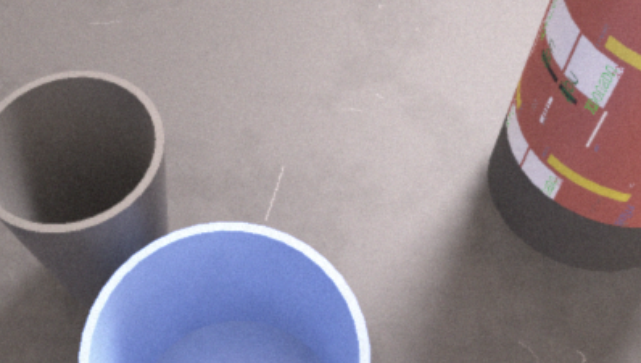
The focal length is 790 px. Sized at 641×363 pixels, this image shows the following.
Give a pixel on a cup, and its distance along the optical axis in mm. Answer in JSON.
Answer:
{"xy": [76, 175], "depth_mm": 329}

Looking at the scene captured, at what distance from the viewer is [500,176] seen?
0.364m

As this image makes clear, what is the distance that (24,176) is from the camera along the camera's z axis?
303 millimetres

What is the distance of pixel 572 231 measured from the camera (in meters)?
0.340

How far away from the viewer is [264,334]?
335 millimetres

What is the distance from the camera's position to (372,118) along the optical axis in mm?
401

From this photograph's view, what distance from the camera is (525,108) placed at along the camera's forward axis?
32.4cm

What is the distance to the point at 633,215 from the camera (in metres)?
0.319

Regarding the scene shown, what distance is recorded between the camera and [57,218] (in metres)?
0.333
